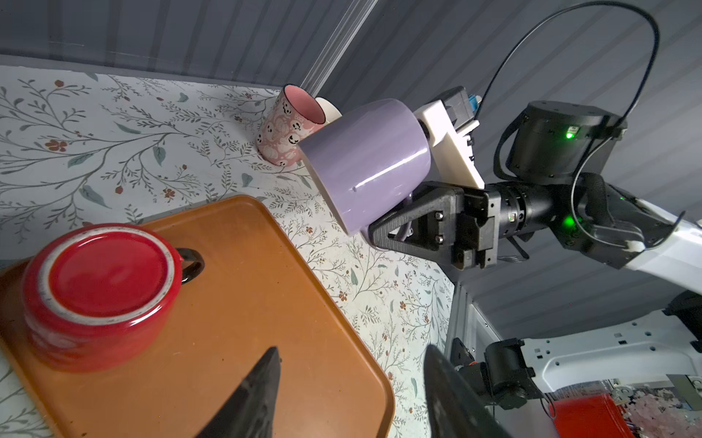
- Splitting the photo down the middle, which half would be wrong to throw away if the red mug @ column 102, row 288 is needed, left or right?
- left
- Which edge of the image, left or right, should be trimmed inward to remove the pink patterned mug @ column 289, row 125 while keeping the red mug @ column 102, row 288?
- right
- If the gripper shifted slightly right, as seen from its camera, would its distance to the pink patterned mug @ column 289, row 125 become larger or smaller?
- larger
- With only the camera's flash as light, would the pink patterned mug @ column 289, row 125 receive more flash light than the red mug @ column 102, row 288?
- no
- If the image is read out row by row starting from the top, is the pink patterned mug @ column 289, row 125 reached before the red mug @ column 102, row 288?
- yes
